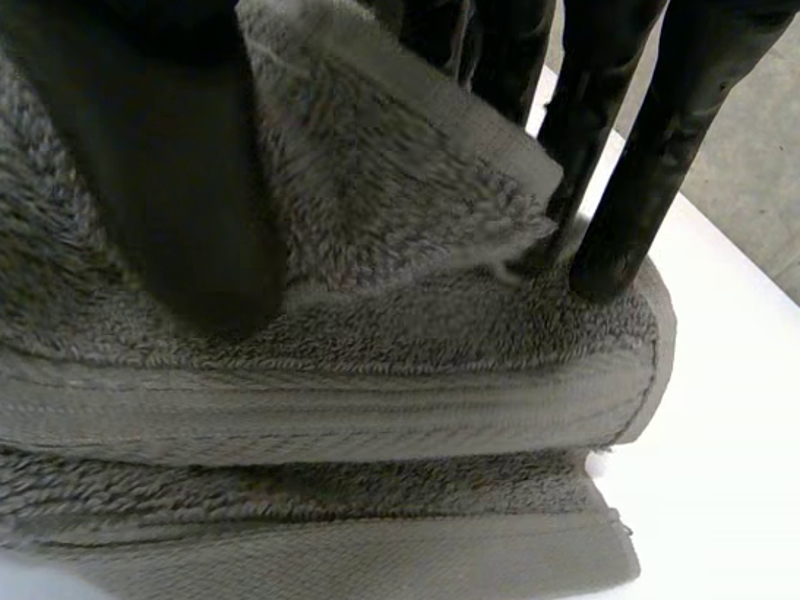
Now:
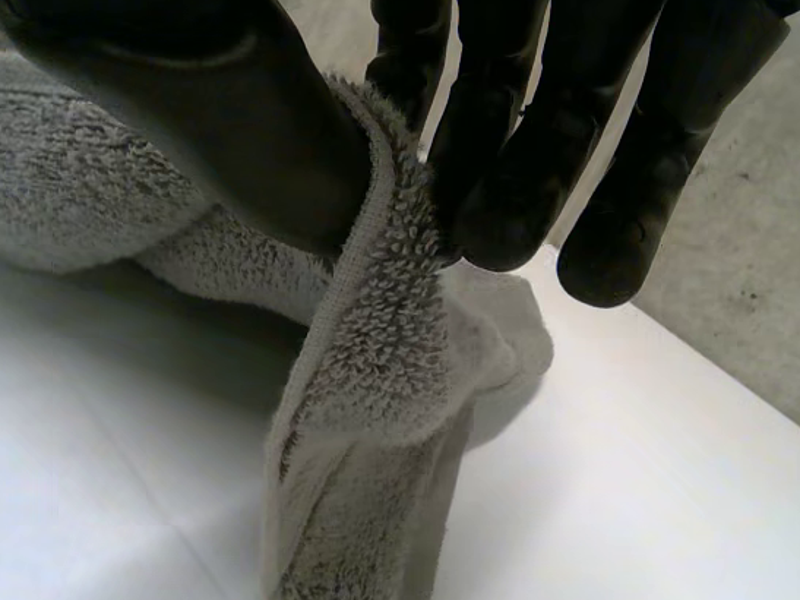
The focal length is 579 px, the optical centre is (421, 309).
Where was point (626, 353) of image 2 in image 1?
out of view
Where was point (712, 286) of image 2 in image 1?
out of view
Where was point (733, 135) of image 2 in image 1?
out of view
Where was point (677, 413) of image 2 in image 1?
out of view
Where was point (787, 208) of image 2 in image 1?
out of view
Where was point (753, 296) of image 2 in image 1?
out of view
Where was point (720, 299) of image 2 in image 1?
out of view
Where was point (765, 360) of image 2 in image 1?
out of view
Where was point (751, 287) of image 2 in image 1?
out of view
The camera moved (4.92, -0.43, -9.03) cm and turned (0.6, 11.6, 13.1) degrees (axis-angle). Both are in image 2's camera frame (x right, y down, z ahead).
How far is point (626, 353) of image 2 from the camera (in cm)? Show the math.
In image 1: out of view, so can't triangulate
Estimated depth ≈ 53.5 cm
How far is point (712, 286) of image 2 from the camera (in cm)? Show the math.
In image 1: out of view, so can't triangulate
Estimated depth ≈ 57.9 cm
